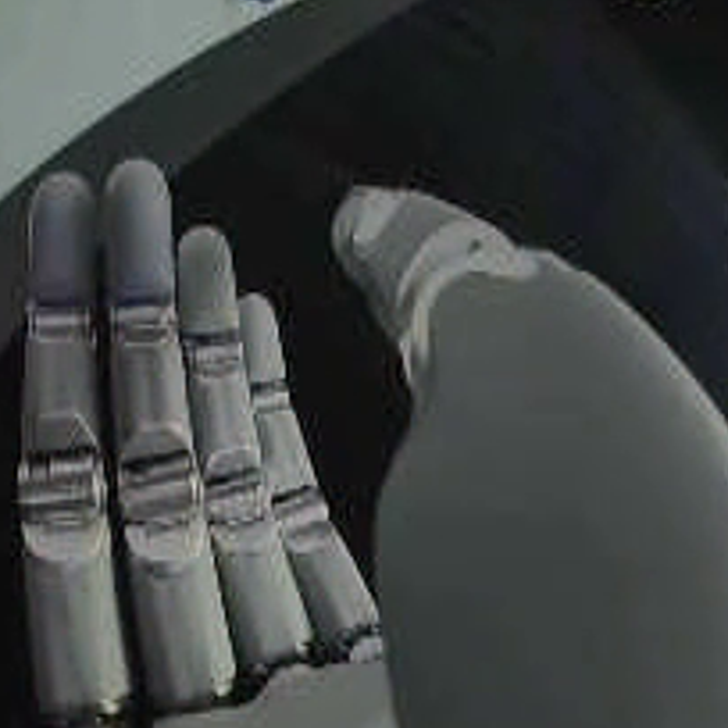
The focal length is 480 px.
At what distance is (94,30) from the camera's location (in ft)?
0.58

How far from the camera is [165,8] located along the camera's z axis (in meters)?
0.21

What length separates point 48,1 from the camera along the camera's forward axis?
0.472 feet

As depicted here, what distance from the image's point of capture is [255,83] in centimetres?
37.7

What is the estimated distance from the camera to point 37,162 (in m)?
0.20
